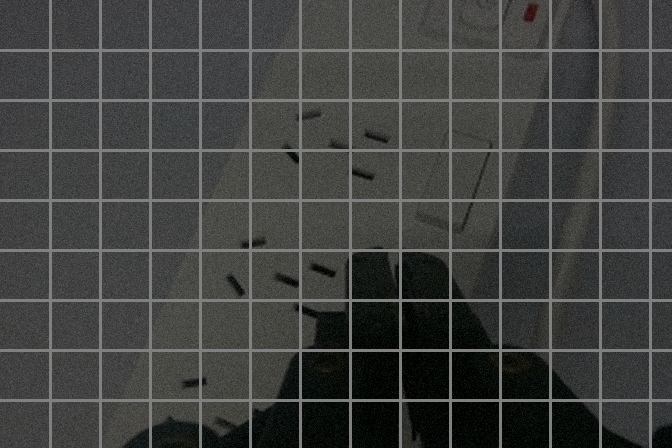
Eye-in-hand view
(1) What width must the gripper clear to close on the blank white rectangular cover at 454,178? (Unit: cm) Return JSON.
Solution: {"estimate_cm": 1.4}
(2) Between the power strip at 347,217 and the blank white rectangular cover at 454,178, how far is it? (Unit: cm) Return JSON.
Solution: {"estimate_cm": 3.3}
